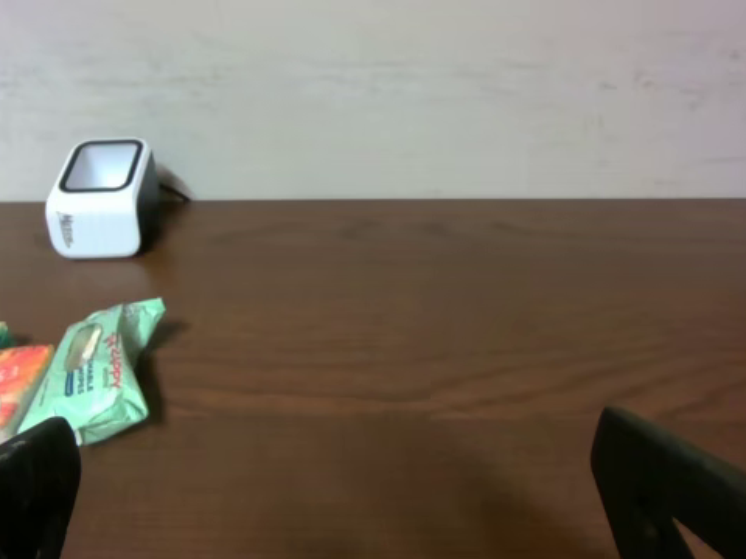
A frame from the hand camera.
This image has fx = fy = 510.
Prompt: To move the teal packet @ [87, 390] closer to the middle of the picture, which way would it have to go, right or left?
Response: Right.

Prompt: Splitting the image down the middle and listing items per half, on which half's list, right or left, does the teal packet @ [87, 390] not appear?
Response: Right.

